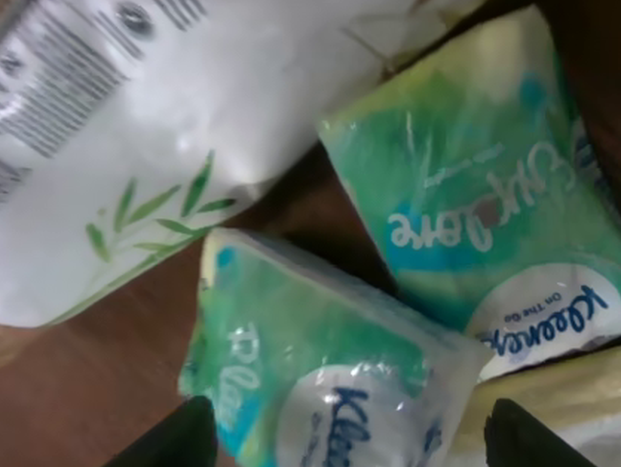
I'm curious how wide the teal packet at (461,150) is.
5.3 cm
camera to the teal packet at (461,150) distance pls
9.7 cm
